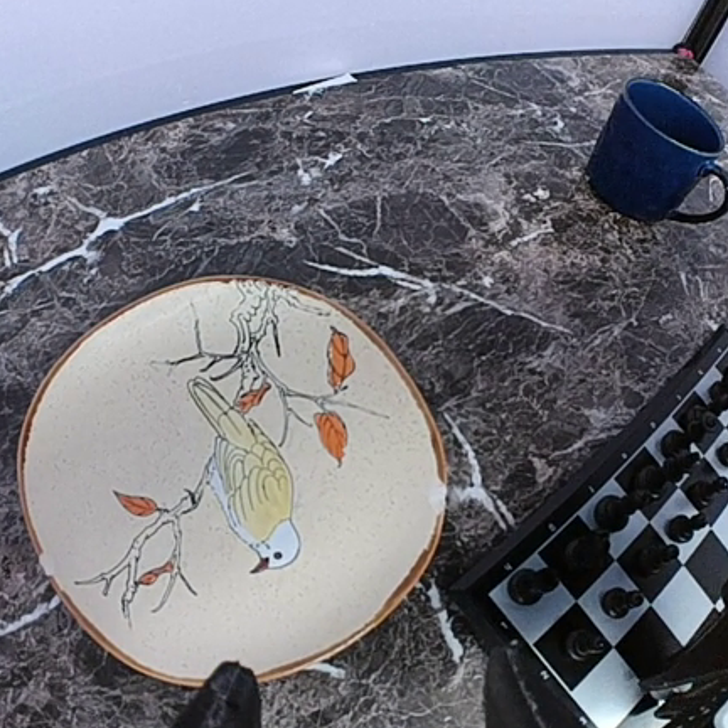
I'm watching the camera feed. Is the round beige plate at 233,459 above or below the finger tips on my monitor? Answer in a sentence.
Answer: The round beige plate at 233,459 appears above the finger tips in the image.
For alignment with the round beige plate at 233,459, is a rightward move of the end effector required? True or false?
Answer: False
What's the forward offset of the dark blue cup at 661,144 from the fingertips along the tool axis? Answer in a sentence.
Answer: The dark blue cup at 661,144 lies ahead of the gripper tips, along the gripper axis, by 12.6 inches.
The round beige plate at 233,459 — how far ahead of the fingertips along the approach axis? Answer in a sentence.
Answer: Depth-wise, along the approach, the round beige plate at 233,459 lies in front of the fingers by 6.6 inches.
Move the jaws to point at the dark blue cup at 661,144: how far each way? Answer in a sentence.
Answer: Aiming the tool tip at the dark blue cup at 661,144 without moving forward requires 8.1 inches to the right and 3.8 inches up.
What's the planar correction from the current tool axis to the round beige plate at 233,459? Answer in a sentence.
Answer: The in-plane displacement from the gripper axis to the round beige plate at 233,459 amounts to 2.5 inches to the left and 2.3 inches down.
